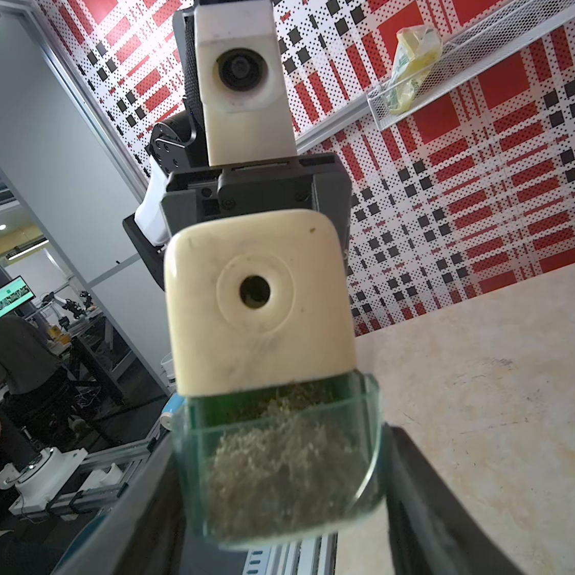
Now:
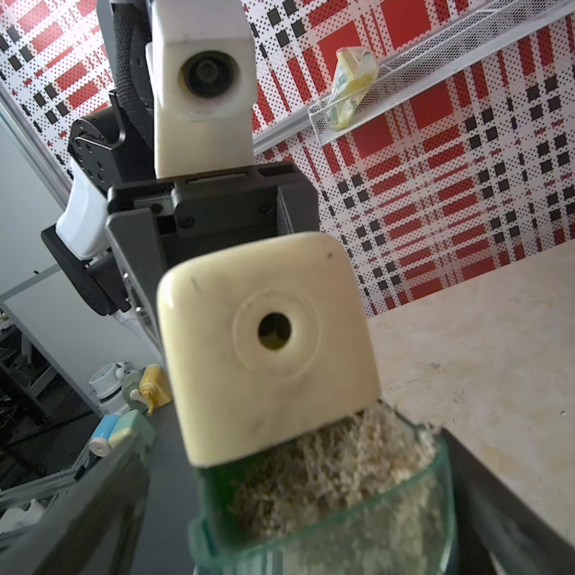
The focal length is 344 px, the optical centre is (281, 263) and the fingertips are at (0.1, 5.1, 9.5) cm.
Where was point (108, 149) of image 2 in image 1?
[181, 147]
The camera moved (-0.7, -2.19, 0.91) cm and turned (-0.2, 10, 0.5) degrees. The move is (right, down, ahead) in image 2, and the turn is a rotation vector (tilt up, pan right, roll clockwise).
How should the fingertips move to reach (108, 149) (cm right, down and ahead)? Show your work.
Match in image 1: (181, 147)
Lens distortion: small, but non-square pixels can throw off triangulation
Depth by eye ~ 26.5 cm
Right of the camera ~ -13.4 cm
Down from the camera ~ -8.2 cm
From the fingertips = (right, down, depth) - fingertips = (-13.4, -8.2, 26.5) - (0.1, 5.1, 9.5) = (-13.5, -13.3, 17.0) cm
Between the fingers? no
